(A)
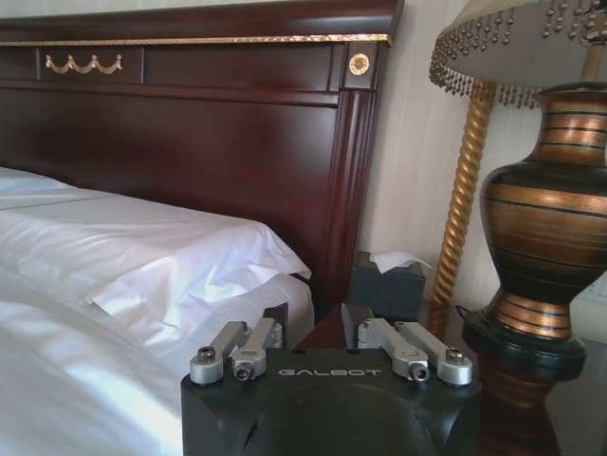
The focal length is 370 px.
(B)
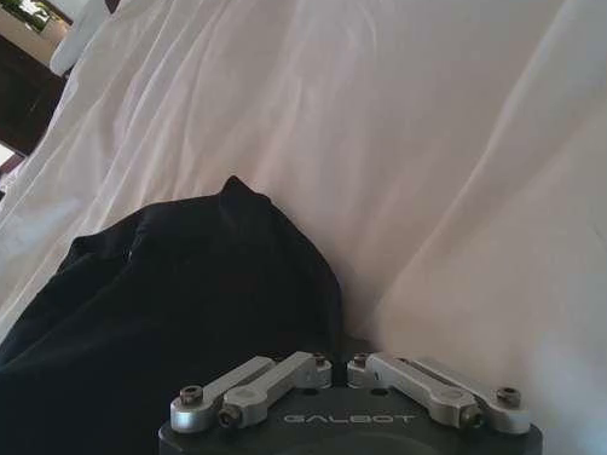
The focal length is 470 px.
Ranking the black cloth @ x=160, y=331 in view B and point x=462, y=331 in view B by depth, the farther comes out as the black cloth @ x=160, y=331 in view B.
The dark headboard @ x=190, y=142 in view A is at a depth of 1006 mm.
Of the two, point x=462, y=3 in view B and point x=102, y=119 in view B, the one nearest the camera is point x=462, y=3 in view B.
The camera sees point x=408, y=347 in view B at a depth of 172 mm.
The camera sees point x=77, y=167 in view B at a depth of 560 mm.
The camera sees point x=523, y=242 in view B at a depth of 159 mm.
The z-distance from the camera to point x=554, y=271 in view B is 147 mm.
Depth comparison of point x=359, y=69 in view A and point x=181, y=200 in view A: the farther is point x=181, y=200 in view A.
